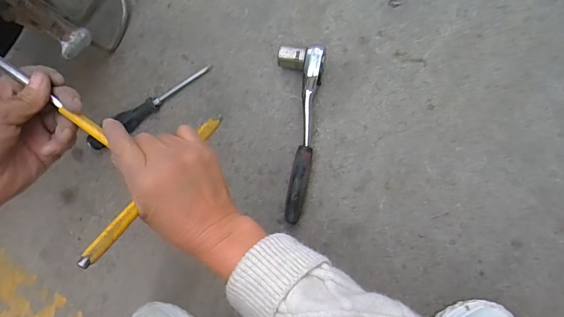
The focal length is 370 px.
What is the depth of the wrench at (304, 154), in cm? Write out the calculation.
Edge pixels: (294, 46), (294, 224)
Real size across the line of sight: about 24.7 cm
Apparent size = 224 - 46 = 178 px
Distance from the camera = focal length * real size / apparent size = 370 * 24.7 / 178 = 51.3 cm
